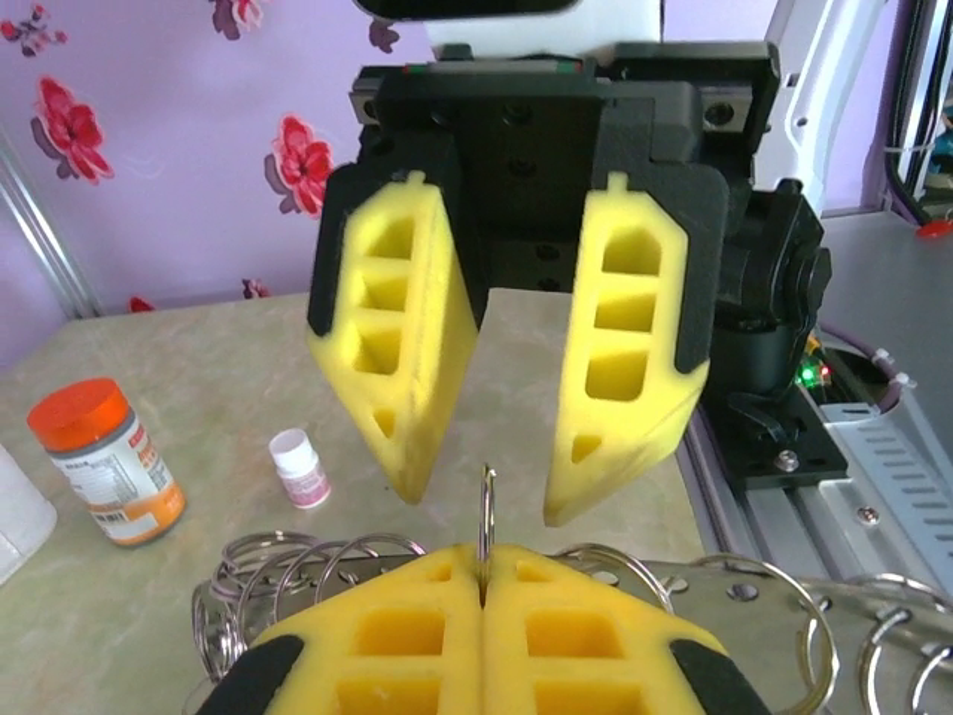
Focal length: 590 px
From where the picture was taken, the orange-capped bottle is about 35.3 cm away.
With respect to the fingers, the orange-capped bottle is located on the left.
